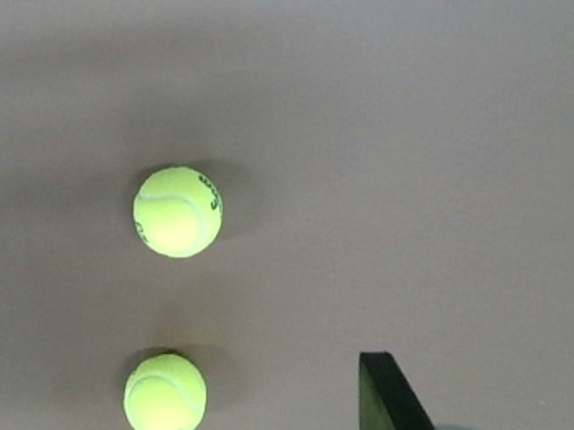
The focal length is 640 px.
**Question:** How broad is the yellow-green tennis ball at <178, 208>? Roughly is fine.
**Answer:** Maybe 6cm.

